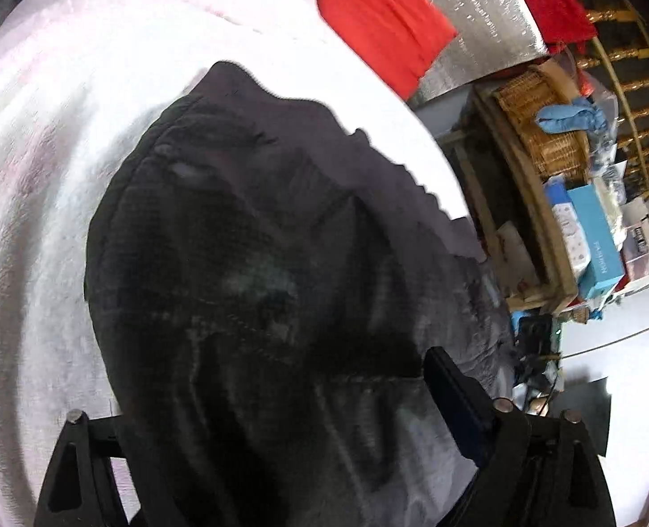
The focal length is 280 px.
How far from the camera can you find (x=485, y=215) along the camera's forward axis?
86.3 cm

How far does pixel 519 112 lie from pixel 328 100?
2.152 ft

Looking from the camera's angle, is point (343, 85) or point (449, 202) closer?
point (343, 85)

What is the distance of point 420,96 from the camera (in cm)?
82.6

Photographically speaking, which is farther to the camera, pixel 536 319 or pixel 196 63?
pixel 536 319

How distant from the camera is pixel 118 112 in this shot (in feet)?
0.35

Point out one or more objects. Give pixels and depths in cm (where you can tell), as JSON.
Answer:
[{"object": "blue box", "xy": [595, 240]}, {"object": "dark jacket", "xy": [257, 281]}, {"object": "wicker basket", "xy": [522, 105], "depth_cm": 53.4}, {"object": "pale bedcover", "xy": [34, 191]}, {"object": "silver quilted sheet", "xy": [480, 21]}, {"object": "red cushion", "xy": [382, 26]}]

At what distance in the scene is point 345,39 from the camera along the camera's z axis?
1.465 feet

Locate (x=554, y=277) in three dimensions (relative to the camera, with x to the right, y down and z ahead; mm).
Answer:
(566, 29, 497)

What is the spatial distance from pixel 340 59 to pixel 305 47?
0.295ft

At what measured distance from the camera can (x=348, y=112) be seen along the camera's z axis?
31.6cm

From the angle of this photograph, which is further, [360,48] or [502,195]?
[502,195]

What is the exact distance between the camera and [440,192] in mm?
532

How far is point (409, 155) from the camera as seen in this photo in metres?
0.44

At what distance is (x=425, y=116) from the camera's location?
942mm

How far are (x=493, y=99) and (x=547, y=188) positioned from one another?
350 millimetres

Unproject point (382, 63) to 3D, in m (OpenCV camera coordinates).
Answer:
(0.139, -0.486, 0.524)

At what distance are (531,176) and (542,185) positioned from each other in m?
0.04
